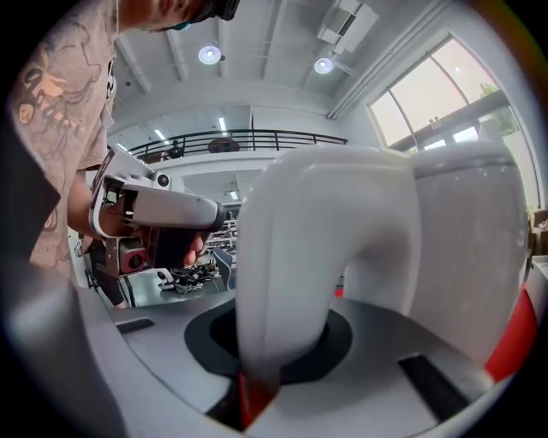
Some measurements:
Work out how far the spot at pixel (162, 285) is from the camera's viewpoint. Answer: 1.50 m from the camera.
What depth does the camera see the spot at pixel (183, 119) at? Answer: The spot at pixel (183, 119) sits about 3.45 m away.
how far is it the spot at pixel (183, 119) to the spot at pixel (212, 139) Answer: Close to 2.52 m.
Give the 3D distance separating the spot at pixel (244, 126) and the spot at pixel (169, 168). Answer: My estimate is 3.40 m.
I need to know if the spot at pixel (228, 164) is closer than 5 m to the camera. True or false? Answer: true
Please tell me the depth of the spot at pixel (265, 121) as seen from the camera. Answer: It's roughly 3.13 m from the lens.
